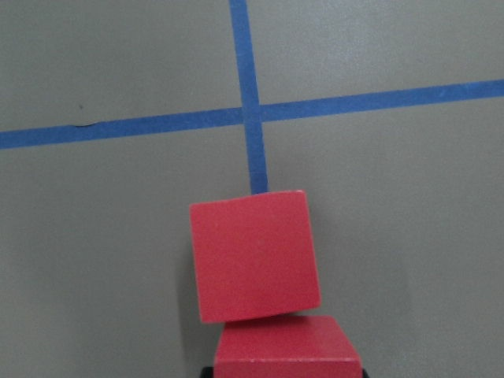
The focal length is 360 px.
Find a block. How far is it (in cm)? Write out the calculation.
Location: (253, 242)
Opposite edges: (244, 196), (262, 317)
Apparent size = sqrt((262 - 244)^2 + (317 - 196)^2) = 122 px
True size ≈ 5.0 cm
Depth = focal length * true size / apparent size = 360 * 5.0 / 122 = 14.8 cm
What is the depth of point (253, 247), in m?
0.153
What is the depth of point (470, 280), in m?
0.199
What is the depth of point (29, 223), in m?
0.204
